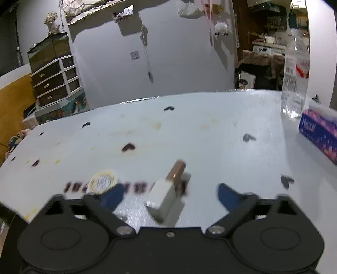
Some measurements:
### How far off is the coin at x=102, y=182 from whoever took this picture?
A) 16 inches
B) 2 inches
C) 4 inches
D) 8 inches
D)

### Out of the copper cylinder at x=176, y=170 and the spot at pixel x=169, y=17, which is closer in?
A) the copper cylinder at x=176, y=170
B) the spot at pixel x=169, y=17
A)

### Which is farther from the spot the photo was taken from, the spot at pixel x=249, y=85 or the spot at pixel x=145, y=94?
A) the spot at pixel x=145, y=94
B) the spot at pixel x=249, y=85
A)

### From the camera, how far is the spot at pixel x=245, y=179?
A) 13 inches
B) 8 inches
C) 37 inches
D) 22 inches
B)

